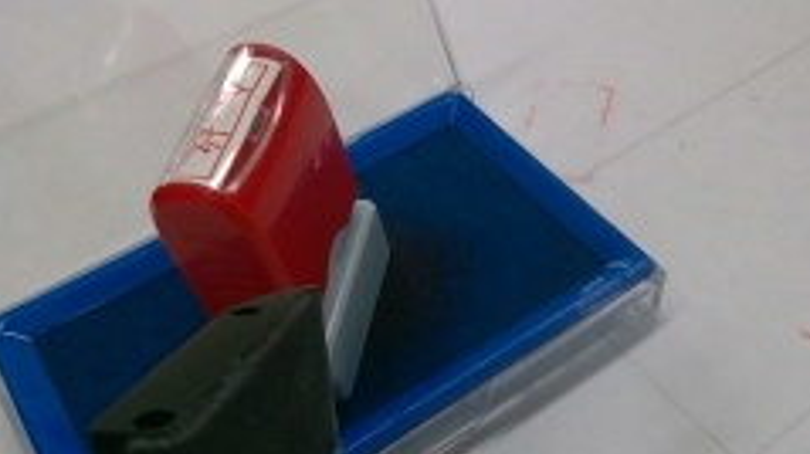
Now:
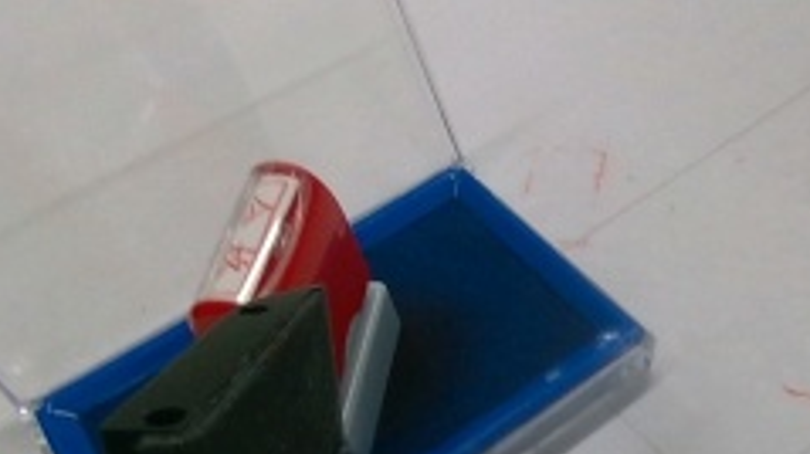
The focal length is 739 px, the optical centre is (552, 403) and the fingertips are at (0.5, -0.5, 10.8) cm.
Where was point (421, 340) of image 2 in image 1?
[412, 265]
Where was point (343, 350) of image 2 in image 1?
[327, 266]
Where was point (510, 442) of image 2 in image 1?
[505, 379]
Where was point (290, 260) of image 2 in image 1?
[267, 149]
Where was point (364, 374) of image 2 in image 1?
[349, 297]
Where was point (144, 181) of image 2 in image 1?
[116, 102]
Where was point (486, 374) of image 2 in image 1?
[481, 305]
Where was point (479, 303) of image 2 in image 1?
[476, 231]
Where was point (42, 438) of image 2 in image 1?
out of view
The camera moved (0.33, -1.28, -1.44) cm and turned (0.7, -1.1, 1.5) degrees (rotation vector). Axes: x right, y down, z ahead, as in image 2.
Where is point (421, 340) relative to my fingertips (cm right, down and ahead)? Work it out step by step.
Same point in image 1: (412, 265)
Lens distortion: small
Without the rotation = (412, 265) rotated by (-0.7, 1.1, -1.5) degrees = (424, 278)
Shift in y = 278 − 340 = -62 px
Pixels from centre = 278 − 403 = -125 px
Depth = (focal length × move down − pixels from centre × move ahead) ÷ shift = (739 × (-1.28) − (-125) × (-1.44)) ÷ (-62) = (-945.92 − 180) ÷ (-62) = -1125.92 ÷ (-62) = 18.2 cm
Right of the camera = (x − centre x) × depth ÷ focal length = (421 − 552) × 18.2 ÷ 739 = -3.2 cm
Down from the camera = (y − centre y) × depth ÷ focal length = (340 − 403) × 18.2 ÷ 739 = -1.6 cm
From the fingertips = (right, down, depth) − fingertips = (-3.2, -1.6, 18.2) − (0.5, -0.5, 10.8) = (-3.7, -1.1, 7.4) cm
Between the fingers? no
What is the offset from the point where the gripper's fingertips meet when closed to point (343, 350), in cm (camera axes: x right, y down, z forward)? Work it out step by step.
Same point in image 1: (327, 266)
Lens distortion: small
Without the rotation = (327, 266) rotated by (-0.7, 1.1, -1.5) degrees = (340, 282)
Shift in y = 282 − 350 = -68 px
Pixels from centre = 282 − 403 = -121 px
Depth = (focal length × move down − pixels from centre × move ahead) ÷ shift = (739 × (-1.28) − (-121) × (-1.44)) ÷ (-68) = (-945.92 − 174.24) ÷ (-68) = -1120.16 ÷ (-68) = 16.5 cm
Right of the camera = (x − centre x) × depth ÷ focal length = (343 − 552) × 16.5 ÷ 739 = -4.7 cm
Down from the camera = (y − centre y) × depth ÷ focal length = (350 − 403) × 16.5 ÷ 739 = -1.2 cm
From the fingertips = (right, down, depth) − fingertips = (-4.7, -1.2, 16.5) − (0.5, -0.5, 10.8) = (-5.2, -0.7, 5.7) cm
Between the fingers? no
